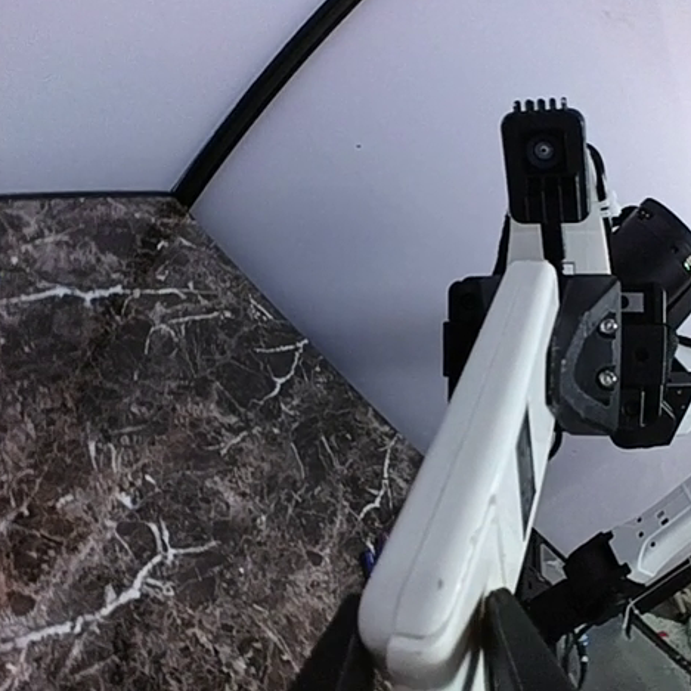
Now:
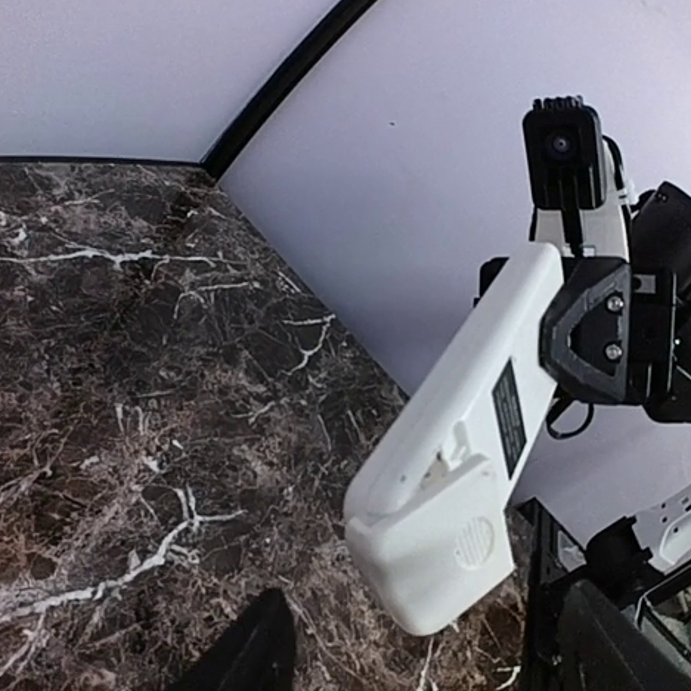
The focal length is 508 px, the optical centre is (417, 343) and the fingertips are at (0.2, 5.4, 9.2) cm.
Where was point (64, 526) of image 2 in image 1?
[41, 563]
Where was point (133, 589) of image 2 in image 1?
[110, 623]
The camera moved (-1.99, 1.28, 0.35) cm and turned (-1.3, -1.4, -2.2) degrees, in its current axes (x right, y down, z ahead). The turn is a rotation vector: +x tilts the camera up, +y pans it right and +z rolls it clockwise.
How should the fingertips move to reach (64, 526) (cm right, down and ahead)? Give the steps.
Match in image 1: (41, 563)
Lens distortion: too large to triangulate
Depth: about 22.6 cm
Right of the camera: about -20.0 cm
Down from the camera: about 10.3 cm
Offset = (right, down, depth) - fingertips = (-20.0, 10.3, 22.6) - (0.2, 5.4, 9.2) = (-20.2, 4.9, 13.4) cm
If I closed now, would that point be between the fingertips? no
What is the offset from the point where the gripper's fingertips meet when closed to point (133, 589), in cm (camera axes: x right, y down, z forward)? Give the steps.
Match in image 1: (110, 623)
Lens distortion: too large to triangulate
Depth: about 23.5 cm
Right of the camera: about -16.2 cm
Down from the camera: about 14.1 cm
Offset = (right, down, depth) - fingertips = (-16.2, 14.1, 23.5) - (0.2, 5.4, 9.2) = (-16.4, 8.7, 14.3) cm
If I closed now, would that point be between the fingertips? no
